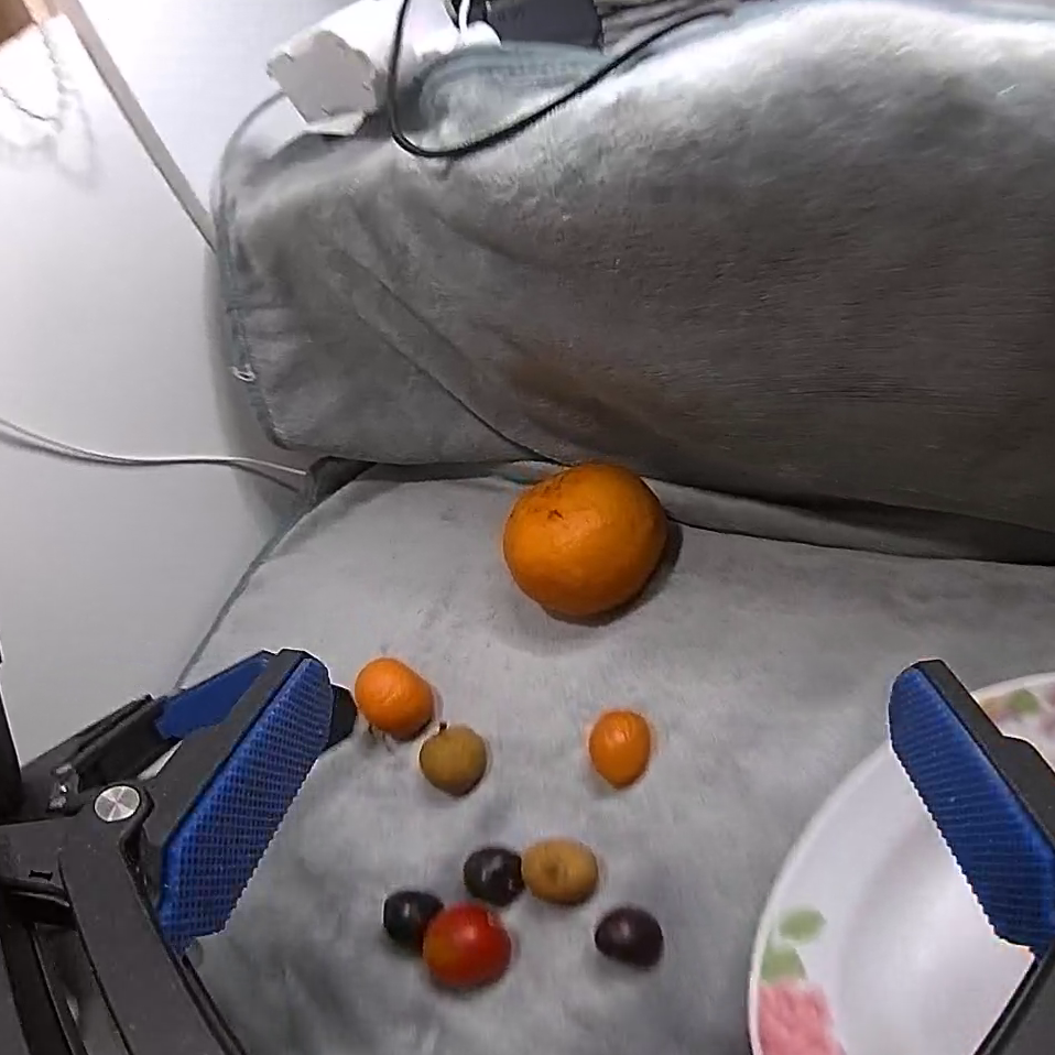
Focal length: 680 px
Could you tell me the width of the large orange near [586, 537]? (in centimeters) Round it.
7 centimeters
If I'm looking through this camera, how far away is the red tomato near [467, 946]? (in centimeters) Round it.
19 centimeters
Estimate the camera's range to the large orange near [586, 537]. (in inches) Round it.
11 inches
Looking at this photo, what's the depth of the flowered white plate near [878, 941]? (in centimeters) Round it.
16 centimeters
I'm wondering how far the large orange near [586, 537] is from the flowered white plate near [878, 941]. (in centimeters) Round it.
19 centimeters
